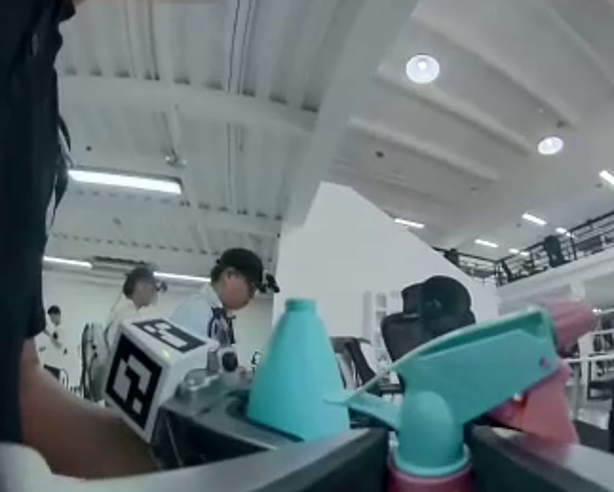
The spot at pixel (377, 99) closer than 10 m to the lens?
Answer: yes
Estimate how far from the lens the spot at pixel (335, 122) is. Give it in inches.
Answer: 79.1 in
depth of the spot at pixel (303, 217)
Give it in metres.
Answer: 3.364 m
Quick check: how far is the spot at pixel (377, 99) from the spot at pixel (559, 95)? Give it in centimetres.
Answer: 372.3 cm
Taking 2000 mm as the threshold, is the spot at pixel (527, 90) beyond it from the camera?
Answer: yes
